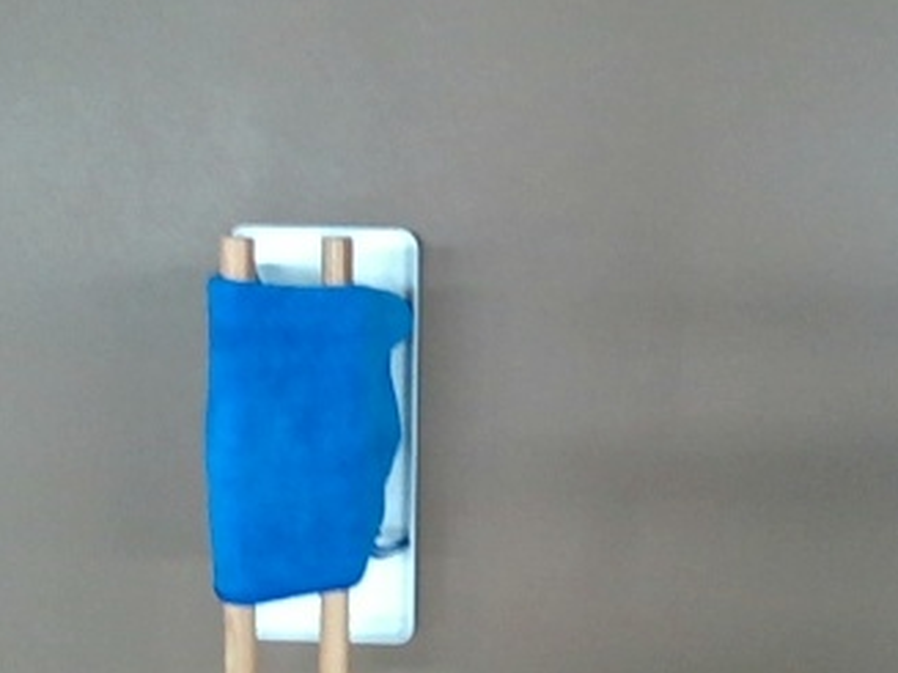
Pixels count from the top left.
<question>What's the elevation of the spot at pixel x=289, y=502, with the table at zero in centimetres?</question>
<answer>Its height is 12.5 centimetres.</answer>
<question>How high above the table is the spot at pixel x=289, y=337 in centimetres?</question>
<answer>It's 12.9 centimetres up.</answer>
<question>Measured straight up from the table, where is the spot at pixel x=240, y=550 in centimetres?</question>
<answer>Its height is 13.4 centimetres.</answer>
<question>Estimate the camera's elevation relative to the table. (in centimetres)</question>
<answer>It's 60.6 centimetres up.</answer>
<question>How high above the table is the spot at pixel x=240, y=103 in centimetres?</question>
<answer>Its height is 0.0 centimetres.</answer>
